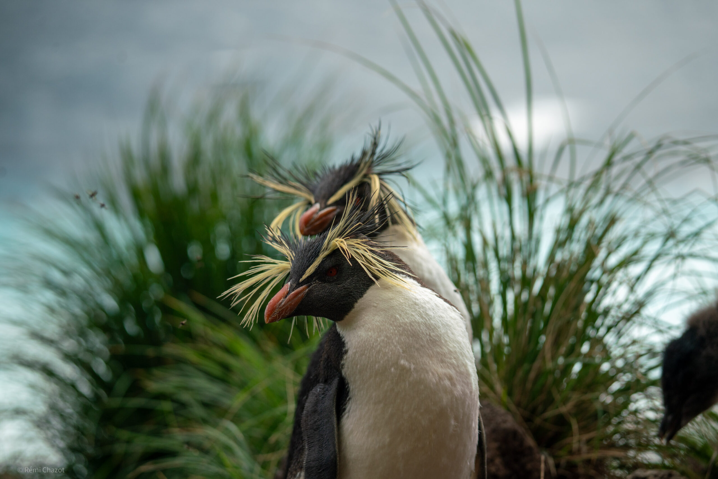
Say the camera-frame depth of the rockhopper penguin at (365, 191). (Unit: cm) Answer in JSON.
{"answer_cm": 54.0}
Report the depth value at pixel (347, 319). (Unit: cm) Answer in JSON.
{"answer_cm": 41.6}
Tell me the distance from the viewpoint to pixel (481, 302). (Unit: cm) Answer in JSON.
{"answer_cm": 71.2}
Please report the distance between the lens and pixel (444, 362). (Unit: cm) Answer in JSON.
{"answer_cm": 40.3}
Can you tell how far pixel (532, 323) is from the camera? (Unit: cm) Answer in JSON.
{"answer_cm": 68.7}
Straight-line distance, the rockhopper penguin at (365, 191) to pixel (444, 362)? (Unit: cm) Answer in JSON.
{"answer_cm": 18.5}
